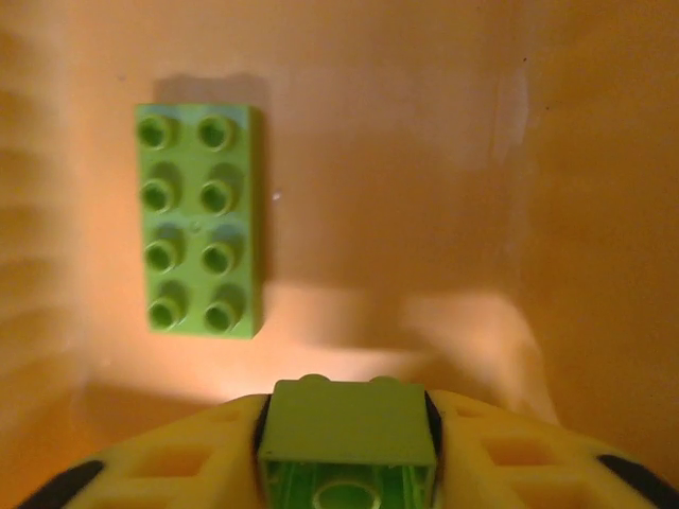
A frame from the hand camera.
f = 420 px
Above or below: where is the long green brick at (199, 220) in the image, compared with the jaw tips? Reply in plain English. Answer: In the image, the long green brick at (199, 220) is above the jaw tips.
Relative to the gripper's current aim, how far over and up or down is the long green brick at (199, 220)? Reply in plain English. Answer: 3.9 centimetres to the left and 3.3 centimetres up to line up with the long green brick at (199, 220).
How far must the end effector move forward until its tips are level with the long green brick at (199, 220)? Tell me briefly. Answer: It's 3.4 centimetres.
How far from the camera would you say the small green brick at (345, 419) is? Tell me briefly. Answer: Roughly 8.2 centimetres from the viewpoint.
